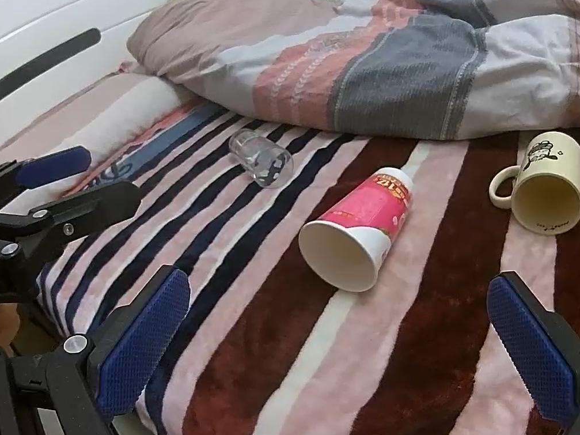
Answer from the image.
the pink cup at [347, 246] real width (centimeters):
7
greater camera distance (the blanket at [462, 51], the cream mug at [548, 189]):
blanket
the pink cup at [347, 246] major axis length (centimeters):
13
